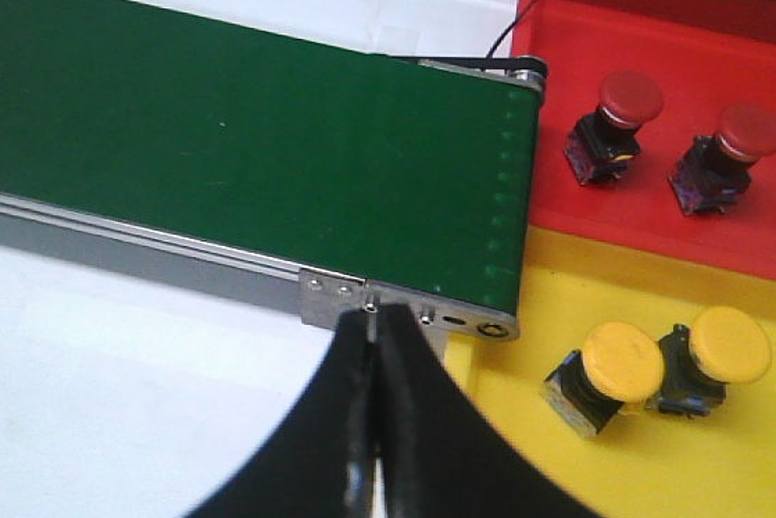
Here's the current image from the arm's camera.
Is the yellow tray at pixel column 741, row 463 within 80 centimeters of the gripper's fingertips in a straight line? Write 1 for yes and 0 for no.
1
To get to the red button at pixel column 630, row 97, does the yellow tray at pixel column 741, row 463 need to travel up or down in the frame?
Up.
With the yellow tray at pixel column 741, row 463 as the reference, is the yellow button at pixel column 729, row 345 down or up on screen?
Up.
would the gripper's fingertips end up beyond the yellow button at pixel column 729, row 345 after going 10 centimeters forward? Write 1 for yes and 0 for no.
0
Is the gripper to the right or left of the yellow button at pixel column 729, row 345 in the image?
Left.
Relative to the gripper, is the red button at pixel column 630, row 97 on the left side? Write 1 for yes and 0 for no.
0
